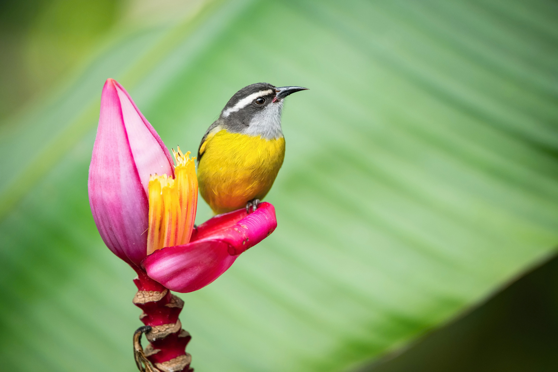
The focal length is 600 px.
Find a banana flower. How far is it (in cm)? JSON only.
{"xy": [160, 202], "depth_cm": 21.9}
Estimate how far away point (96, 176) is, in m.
0.216
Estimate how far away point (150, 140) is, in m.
0.225
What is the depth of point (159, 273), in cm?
21.7
